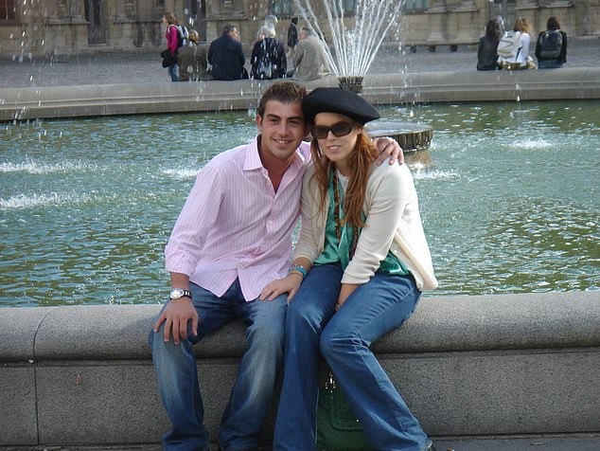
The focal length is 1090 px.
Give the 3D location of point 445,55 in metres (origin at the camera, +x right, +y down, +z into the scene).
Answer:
(3.98, -4.66, 30.02)

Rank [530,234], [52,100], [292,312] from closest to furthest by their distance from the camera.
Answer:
1. [292,312]
2. [530,234]
3. [52,100]

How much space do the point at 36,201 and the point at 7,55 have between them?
26779mm

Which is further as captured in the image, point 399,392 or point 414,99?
point 414,99

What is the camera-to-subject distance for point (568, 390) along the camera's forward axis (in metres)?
4.16

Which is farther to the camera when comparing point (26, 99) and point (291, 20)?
point (291, 20)

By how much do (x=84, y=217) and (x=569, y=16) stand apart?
85.3ft

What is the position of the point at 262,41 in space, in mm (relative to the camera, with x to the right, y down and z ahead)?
(-638, -3140, 18672)

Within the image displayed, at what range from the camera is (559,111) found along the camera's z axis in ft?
52.0

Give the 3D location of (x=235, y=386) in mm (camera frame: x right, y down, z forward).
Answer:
(-236, 584, 3984)

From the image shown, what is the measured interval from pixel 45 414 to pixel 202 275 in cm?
81

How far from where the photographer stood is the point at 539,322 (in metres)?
4.05

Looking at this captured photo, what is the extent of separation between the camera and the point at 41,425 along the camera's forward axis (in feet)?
13.9

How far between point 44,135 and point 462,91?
650 cm

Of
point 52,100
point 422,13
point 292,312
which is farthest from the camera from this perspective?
point 422,13

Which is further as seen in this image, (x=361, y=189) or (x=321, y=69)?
(x=321, y=69)

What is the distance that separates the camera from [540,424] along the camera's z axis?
420 cm

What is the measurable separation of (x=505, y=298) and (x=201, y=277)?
1.19m

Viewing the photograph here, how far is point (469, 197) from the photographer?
9438 millimetres

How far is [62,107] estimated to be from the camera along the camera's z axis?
16781mm

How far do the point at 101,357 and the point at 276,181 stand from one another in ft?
3.14

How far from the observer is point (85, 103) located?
669 inches

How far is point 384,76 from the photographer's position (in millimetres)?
17469
